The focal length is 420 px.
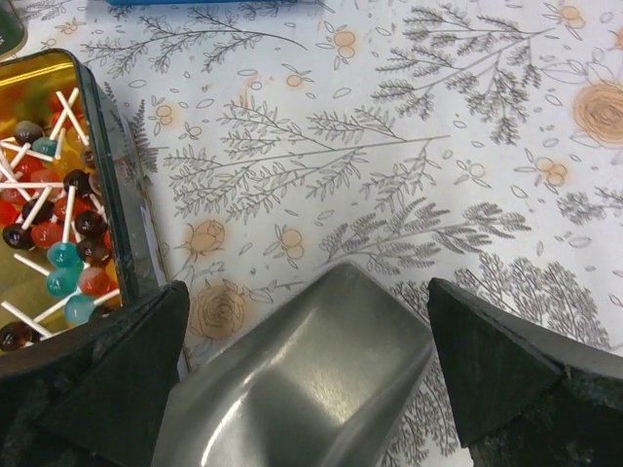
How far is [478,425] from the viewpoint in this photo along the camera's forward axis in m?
0.10

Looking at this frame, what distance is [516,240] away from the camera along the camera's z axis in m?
0.21

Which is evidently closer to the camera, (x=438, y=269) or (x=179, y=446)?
(x=179, y=446)

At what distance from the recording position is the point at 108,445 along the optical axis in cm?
9.2

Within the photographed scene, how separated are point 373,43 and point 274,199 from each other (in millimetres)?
117

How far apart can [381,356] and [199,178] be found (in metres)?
0.13

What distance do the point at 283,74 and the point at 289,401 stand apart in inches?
7.17

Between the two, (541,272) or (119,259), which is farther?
(541,272)

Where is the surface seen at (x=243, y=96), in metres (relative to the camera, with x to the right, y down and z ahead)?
(-0.040, -0.080, 0.247)

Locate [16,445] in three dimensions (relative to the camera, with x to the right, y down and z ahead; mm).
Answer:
(-46, 33, 64)

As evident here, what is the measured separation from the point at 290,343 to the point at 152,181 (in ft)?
0.38

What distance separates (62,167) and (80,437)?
180mm

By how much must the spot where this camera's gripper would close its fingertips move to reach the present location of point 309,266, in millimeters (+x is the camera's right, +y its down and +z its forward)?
(1, -3, 65)

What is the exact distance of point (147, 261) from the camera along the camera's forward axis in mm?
189

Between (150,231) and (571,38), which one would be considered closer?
(150,231)

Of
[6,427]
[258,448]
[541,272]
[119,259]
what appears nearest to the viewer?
[6,427]

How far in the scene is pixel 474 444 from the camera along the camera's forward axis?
0.11 meters

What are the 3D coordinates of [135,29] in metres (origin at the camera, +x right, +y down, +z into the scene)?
(-0.111, -0.129, 0.265)

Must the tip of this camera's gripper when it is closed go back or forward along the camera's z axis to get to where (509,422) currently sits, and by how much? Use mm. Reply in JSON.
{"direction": "back", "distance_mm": 61}

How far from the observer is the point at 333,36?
25.9cm

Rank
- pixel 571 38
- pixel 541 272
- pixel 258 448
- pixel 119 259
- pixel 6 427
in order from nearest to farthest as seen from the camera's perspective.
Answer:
1. pixel 6 427
2. pixel 119 259
3. pixel 258 448
4. pixel 541 272
5. pixel 571 38

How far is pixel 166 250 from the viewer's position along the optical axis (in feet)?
0.72

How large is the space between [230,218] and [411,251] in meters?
0.10

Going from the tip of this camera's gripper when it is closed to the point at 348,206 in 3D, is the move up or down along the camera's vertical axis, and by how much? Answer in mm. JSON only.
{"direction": "up", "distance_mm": 34}

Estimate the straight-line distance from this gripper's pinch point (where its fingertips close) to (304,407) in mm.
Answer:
75

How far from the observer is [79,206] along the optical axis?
0.703 feet

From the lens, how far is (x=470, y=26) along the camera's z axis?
25.8 centimetres
